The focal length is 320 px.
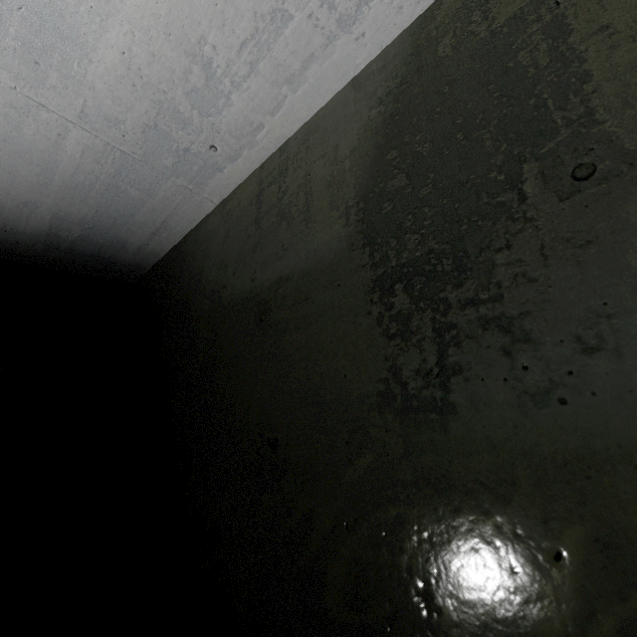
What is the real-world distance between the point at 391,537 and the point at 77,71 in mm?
1972

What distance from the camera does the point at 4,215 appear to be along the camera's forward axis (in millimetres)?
2035

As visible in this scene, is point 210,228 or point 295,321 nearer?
point 295,321

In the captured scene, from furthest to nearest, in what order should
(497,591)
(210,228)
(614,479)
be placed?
(210,228), (497,591), (614,479)

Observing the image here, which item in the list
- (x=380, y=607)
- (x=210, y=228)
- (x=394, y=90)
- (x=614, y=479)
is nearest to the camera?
(x=614, y=479)

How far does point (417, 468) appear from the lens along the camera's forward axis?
2.36 feet

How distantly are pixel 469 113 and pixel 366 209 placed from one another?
0.37 metres

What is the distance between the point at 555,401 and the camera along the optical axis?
1.92ft

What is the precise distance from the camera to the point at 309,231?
1.25 meters

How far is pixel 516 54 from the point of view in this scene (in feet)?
2.73

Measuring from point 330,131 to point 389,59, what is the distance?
32 centimetres

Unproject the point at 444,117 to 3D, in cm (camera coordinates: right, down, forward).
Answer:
(37, -59, 94)

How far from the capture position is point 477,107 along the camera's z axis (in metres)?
0.87

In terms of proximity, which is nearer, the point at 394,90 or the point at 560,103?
the point at 560,103

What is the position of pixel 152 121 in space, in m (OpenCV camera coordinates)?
(-0.78, -0.92, 1.50)

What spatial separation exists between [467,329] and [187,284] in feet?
5.57

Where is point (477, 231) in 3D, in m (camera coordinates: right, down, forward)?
(0.39, -0.21, 0.77)

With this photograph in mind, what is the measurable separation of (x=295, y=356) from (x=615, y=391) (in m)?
0.81

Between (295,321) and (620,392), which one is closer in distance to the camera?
(620,392)

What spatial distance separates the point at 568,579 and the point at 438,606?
9.7 inches

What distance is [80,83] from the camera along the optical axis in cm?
133

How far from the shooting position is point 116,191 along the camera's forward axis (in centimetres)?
188

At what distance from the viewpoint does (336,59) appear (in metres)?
1.28
